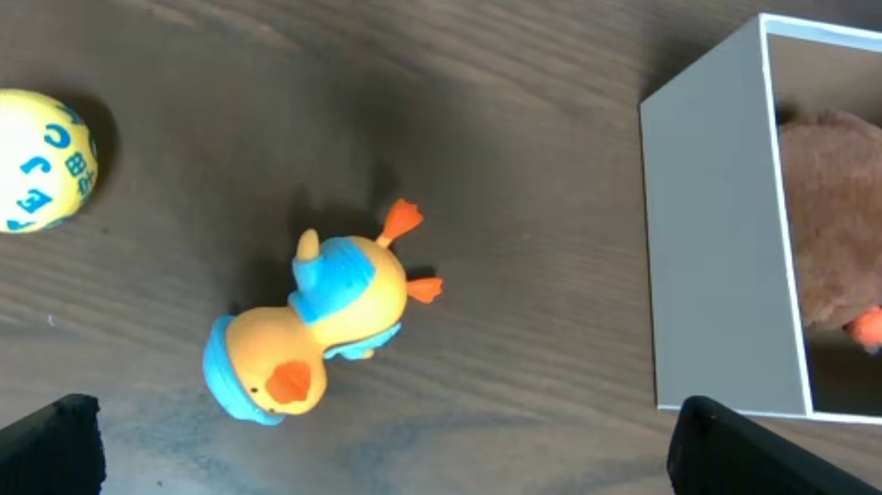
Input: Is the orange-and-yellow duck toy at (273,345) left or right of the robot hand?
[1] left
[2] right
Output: 1
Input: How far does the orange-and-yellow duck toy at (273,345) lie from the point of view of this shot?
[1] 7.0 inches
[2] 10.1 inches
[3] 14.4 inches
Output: 2
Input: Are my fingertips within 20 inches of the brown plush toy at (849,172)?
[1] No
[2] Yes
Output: 2
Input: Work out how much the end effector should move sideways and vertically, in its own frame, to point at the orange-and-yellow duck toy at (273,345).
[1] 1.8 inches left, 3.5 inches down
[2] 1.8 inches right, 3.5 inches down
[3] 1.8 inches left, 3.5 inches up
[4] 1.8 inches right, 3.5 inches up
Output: 1
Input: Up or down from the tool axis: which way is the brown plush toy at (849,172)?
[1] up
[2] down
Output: 2
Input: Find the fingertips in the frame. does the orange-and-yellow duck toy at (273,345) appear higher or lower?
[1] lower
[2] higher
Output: 2
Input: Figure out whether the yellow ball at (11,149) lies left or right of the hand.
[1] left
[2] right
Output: 1
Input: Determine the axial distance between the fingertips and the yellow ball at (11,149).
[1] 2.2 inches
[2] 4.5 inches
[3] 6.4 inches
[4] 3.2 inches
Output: 3
